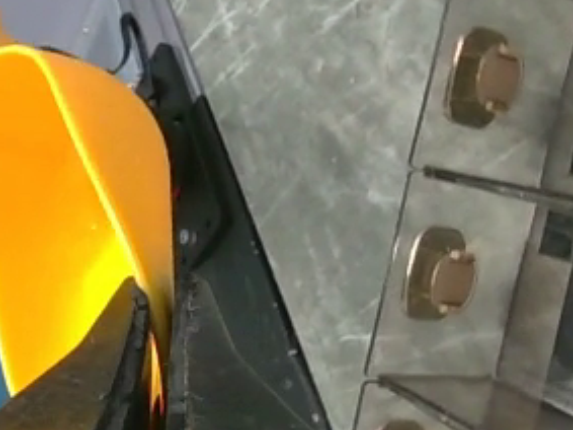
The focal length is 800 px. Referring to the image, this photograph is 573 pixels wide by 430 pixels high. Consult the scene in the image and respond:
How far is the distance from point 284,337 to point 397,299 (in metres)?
0.17

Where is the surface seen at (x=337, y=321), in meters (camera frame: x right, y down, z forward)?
(0.026, 0.056, 0.430)

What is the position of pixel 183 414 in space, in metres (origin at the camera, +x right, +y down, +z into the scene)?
(-0.011, 0.021, 0.082)

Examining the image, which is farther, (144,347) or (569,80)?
(569,80)

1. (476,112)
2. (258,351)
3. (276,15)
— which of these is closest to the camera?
(476,112)

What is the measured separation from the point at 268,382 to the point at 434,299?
18.3 cm

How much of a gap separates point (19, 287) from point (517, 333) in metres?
0.21

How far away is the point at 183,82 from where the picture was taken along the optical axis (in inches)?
24.21

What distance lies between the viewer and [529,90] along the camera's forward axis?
1.046 ft

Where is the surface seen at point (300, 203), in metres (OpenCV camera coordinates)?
(0.007, -0.007, 0.470)

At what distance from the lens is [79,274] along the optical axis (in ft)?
0.62

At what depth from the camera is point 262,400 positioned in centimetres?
8.7

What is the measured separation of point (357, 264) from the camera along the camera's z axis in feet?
1.38

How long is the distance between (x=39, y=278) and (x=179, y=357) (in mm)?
103

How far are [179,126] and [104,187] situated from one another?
464 millimetres

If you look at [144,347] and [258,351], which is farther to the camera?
[258,351]

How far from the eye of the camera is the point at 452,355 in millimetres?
331

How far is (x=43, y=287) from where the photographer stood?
18.9cm

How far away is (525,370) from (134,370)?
26.0cm

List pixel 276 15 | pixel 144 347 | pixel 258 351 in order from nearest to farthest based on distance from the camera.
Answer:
pixel 144 347
pixel 258 351
pixel 276 15

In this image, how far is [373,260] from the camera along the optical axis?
16.21 inches

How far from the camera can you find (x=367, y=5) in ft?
1.44
